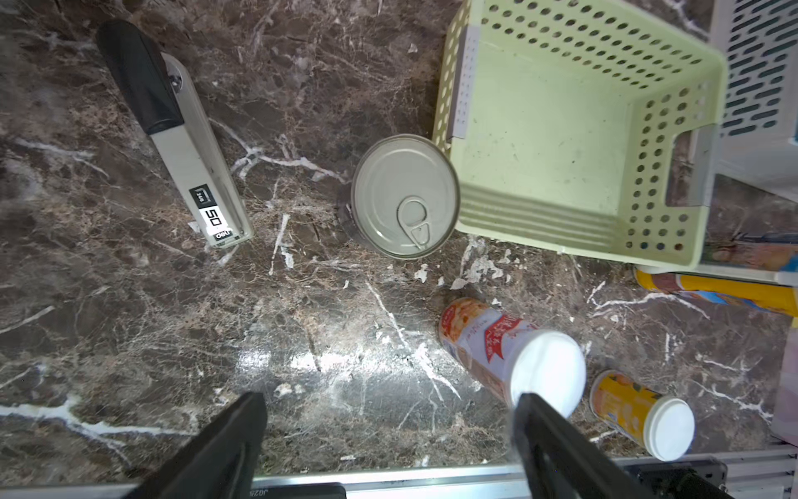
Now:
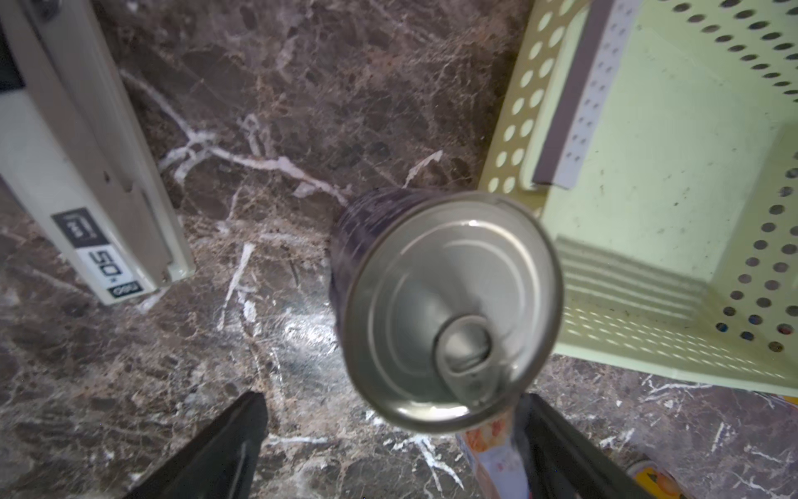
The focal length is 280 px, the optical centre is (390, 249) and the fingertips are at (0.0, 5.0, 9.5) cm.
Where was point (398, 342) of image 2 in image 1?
[378, 210]
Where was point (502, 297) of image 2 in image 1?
[427, 188]
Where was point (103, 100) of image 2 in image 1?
[202, 134]
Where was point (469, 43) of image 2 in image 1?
[408, 78]
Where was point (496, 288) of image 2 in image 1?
[423, 183]
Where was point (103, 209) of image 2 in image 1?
[214, 185]
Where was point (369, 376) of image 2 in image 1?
[365, 226]
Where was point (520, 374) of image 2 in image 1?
[444, 229]
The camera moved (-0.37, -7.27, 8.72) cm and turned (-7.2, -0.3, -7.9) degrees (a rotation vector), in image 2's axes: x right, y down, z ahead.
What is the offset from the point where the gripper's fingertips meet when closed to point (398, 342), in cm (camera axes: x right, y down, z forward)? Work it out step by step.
In image 1: (378, 210)
Lens distortion: small
Without the rotation = (378, 210) rotated by (7.2, 0.3, 7.9) degrees = (387, 172)
Disparity in y = 172 − 342 = -170 px
Pixels from centre = 172 − 249 = -77 px
Depth = (focal length × move down − pixels from centre × move ahead) ÷ disparity = (280 × (-7.27) − (-77) × 8.72) ÷ (-170) = (-2035.6 − (-671.44)) ÷ (-170) = -1364.16 ÷ (-170) = 8.0 cm
Right of the camera ≈ 0.2 cm
Down from the camera ≈ 2.5 cm
Offset = (right, down, depth) − fingertips = (0.2, 2.5, 8.0) − (0.0, 5.0, 9.5) = (0.2, -2.5, -1.5) cm
Would closing now pinch that exact spot? no
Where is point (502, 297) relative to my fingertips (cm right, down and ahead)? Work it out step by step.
In image 1: (427, 188)
Lens distortion: small
Without the rotation = (427, 188) rotated by (7.2, 0.3, 7.9) degrees = (441, 156)
Disparity in y = 156 − 297 = -141 px
Pixels from centre = 156 − 249 = -93 px
Depth = (focal length × move down − pixels from centre × move ahead) ÷ disparity = (280 × (-7.27) − (-93) × 8.72) ÷ (-141) = (-2035.6 − (-810.96)) ÷ (-141) = -1224.64 ÷ (-141) = 8.7 cm
Right of the camera = (x − centre x) × depth ÷ focal length = (502 − 390) × 8.7 ÷ 280 = 3.5 cm
Down from the camera = (y − centre y) × depth ÷ focal length = (297 − 249) × 8.7 ÷ 280 = 1.5 cm
Offset = (right, down, depth) − fingertips = (3.5, 1.5, 8.7) − (0.0, 5.0, 9.5) = (3.5, -3.5, -0.8) cm
Would closing now pinch that exact spot? no
